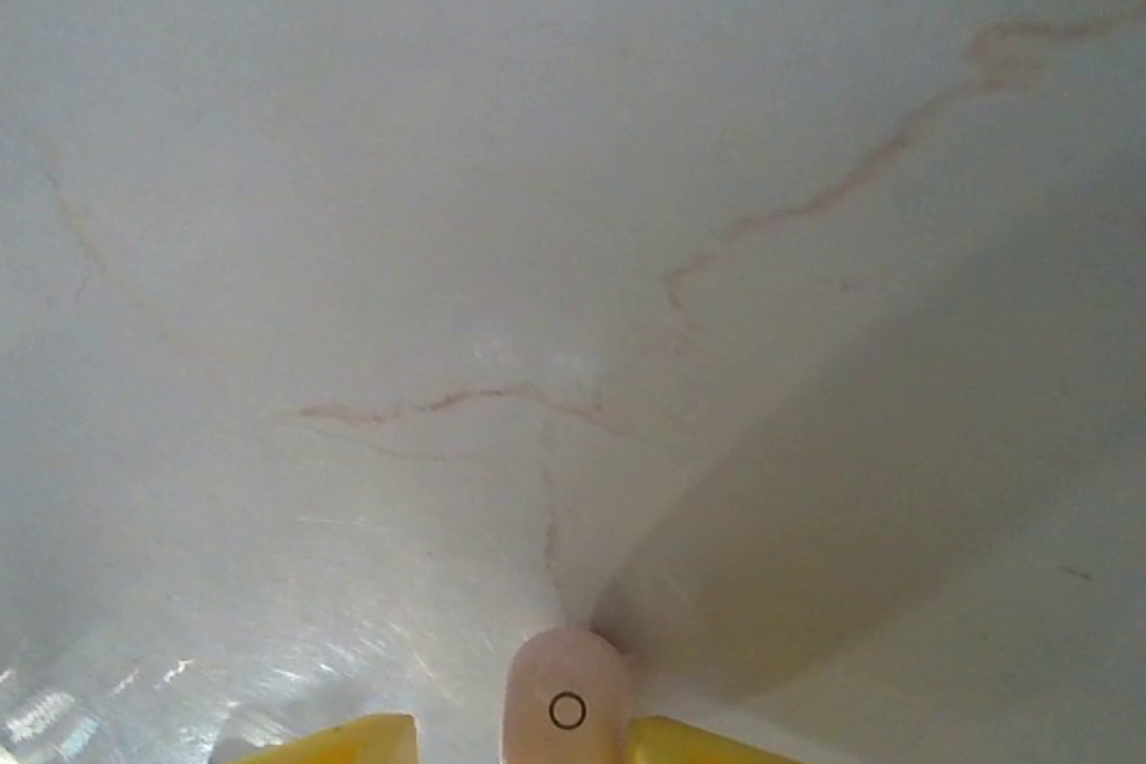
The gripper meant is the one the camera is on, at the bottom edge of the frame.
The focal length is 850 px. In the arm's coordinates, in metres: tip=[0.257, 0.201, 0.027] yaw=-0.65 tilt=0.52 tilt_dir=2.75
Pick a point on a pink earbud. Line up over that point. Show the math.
Pink earbud: at (567, 698)
Going straight down, the gripper lands at: (522, 752)
Error right in the image ≈ 0.003 m
Error up in the image ≈ 0.006 m
Image right, in the arm's axes = (cos(yaw), sin(yaw)) = (cos(-0.65), sin(-0.65)) = (0.796, -0.605)
Image up, in the arm's axes = (-sin(yaw), cos(yaw)) = (0.605, 0.796)
Move = error right × image right + error up × image up = 0.003 × (0.796, -0.605) + 0.006 × (0.605, 0.796) = (0.006, 0.003) m
Target = tip + move = (0.257, 0.201) + (0.006, 0.003) = (0.263, 0.204) m
Distance to move = √(0.006² + 0.003²) = 0.007 m
Already lined up (within 0.02 m)? 0.007 < 0.02, so yes
